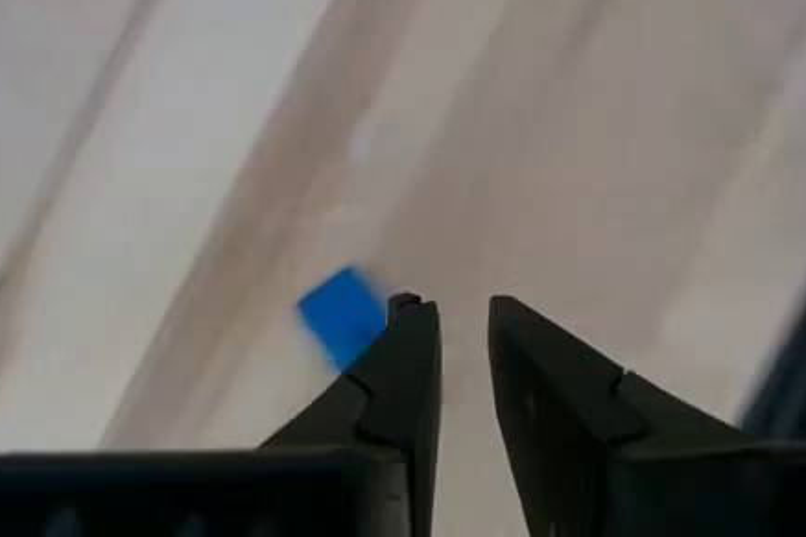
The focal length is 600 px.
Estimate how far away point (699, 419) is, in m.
0.062
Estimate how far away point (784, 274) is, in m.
0.207
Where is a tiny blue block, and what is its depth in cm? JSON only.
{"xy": [342, 316], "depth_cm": 17.7}
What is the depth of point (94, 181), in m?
0.171
